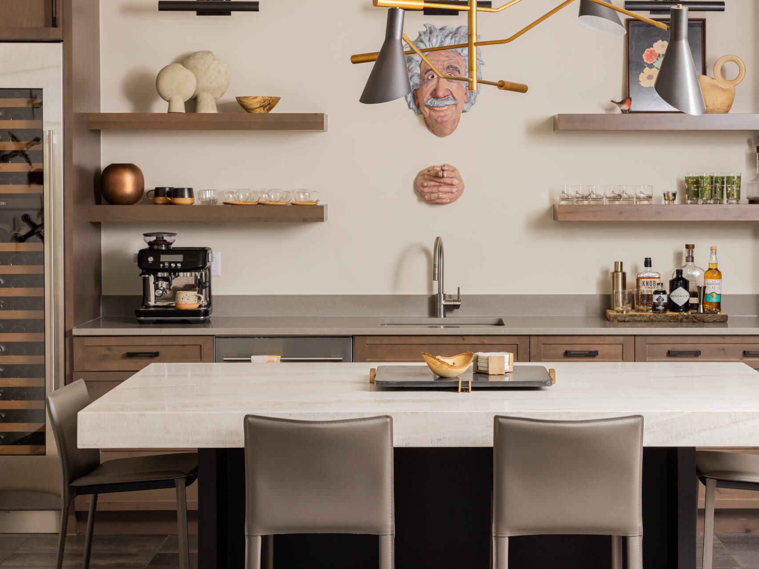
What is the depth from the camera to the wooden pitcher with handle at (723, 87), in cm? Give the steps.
Edges: (725, 55), (725, 113)
True size parallel to the image plane ≈ 27.5 cm
Size in the image = 113 − 55 = 58 px
Focal length ≈ 860 px
Distance from the camera = focal length × true size / size in the image = 860 × 27.5 / 58 = 407.8 cm
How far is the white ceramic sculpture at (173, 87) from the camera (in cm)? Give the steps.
Edges: (176, 63), (176, 112)
True size parallel to the image plane ≈ 23.0 cm
Size in the image = 112 − 63 = 49 px
Distance from the camera = focal length × true size / size in the image = 860 × 23.0 / 49 = 403.7 cm
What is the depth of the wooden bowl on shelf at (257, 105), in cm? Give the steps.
Edges: (235, 99), (280, 99)
True size parallel to the image plane ≈ 21.0 cm
Size in the image = 280 − 235 = 45 px
Distance from the camera = focal length × true size / size in the image = 860 × 21.0 / 45 = 401.3 cm
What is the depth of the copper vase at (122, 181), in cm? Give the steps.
Edges: (100, 184), (144, 184)
True size parallel to the image plane ≈ 20.4 cm
Size in the image = 144 − 100 = 44 px
Distance from the camera = focal length × true size / size in the image = 860 × 20.4 / 44 = 398.7 cm
